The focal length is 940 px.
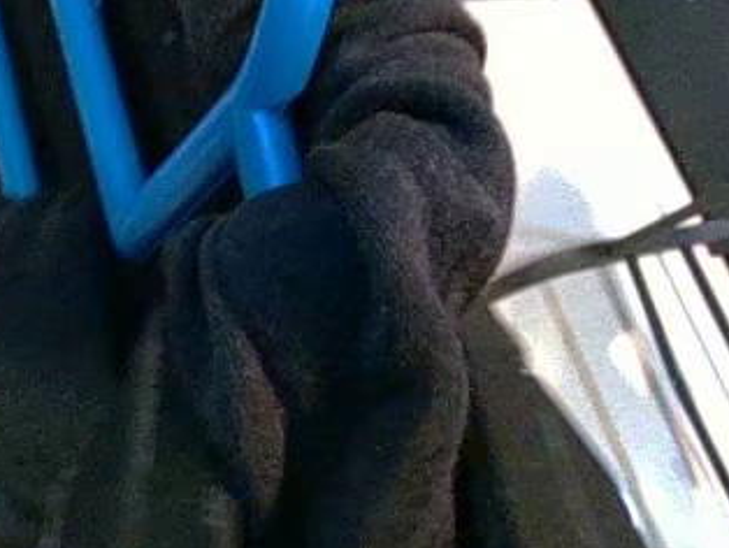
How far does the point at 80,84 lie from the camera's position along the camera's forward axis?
4.96 inches

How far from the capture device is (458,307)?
0.273 feet

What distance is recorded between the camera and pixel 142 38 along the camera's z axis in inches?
4.93

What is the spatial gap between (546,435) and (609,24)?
142.5 cm

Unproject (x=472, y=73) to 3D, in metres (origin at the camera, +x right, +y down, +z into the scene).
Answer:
(0.011, -0.020, 0.094)

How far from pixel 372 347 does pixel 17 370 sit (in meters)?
0.050

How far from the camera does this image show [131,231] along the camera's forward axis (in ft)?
0.350

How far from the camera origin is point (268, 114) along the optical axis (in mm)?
92

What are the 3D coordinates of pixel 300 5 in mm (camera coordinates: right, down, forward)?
(-6, -25, 87)

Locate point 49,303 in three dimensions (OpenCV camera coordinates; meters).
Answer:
(-0.036, 0.003, 0.104)

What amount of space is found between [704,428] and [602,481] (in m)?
1.141

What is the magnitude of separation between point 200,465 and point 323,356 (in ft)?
0.040

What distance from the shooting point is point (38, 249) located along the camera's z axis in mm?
108

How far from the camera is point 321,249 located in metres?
0.072

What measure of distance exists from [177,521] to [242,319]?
0.053ft

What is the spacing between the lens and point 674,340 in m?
1.188

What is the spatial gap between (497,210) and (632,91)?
136.5 cm

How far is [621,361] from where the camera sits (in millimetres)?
1155
